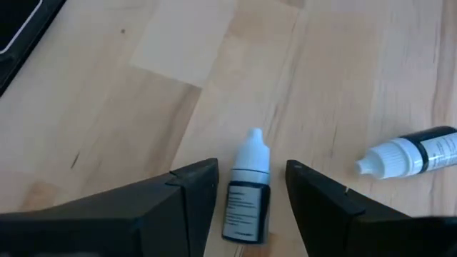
the small food coloring bottle near (245, 196) gripper-relative location (cm; positive means right and up and forward): -0.5, +0.0, -2.1
